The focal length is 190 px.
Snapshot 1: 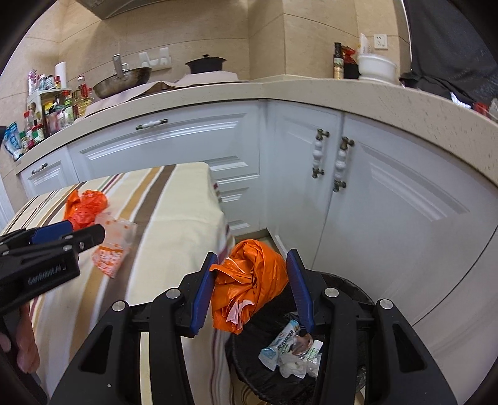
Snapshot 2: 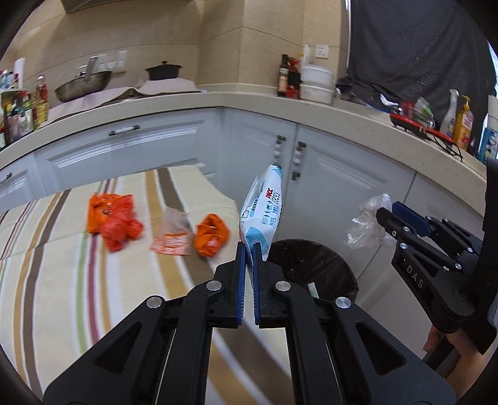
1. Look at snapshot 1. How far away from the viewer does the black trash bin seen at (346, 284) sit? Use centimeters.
32.8 centimeters
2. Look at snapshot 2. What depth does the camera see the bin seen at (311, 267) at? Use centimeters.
50.4 centimeters
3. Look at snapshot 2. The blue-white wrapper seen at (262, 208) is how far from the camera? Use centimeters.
14.8 centimeters
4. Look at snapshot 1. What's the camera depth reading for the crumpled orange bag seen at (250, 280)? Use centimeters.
10.1 centimeters
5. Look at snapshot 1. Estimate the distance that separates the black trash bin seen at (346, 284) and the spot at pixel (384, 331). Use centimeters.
32.9 centimeters
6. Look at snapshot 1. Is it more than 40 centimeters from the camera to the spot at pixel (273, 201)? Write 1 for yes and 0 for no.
1
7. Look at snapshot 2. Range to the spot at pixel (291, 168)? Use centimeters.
56.4 centimeters
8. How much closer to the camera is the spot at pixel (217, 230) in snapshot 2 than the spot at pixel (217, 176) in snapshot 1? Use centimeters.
51.3 centimeters
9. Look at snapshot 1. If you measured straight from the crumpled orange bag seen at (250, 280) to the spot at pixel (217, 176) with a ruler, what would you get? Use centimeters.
68.2 centimeters
